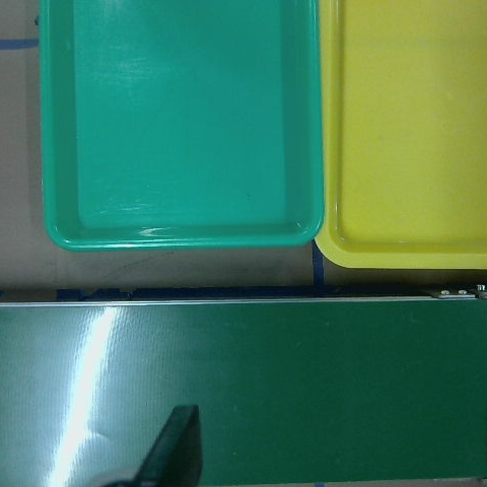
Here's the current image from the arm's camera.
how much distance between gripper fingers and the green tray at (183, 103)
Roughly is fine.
0.36 meters

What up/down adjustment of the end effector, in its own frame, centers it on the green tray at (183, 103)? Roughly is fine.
up 0.16 meters

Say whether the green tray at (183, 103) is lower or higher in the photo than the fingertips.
higher

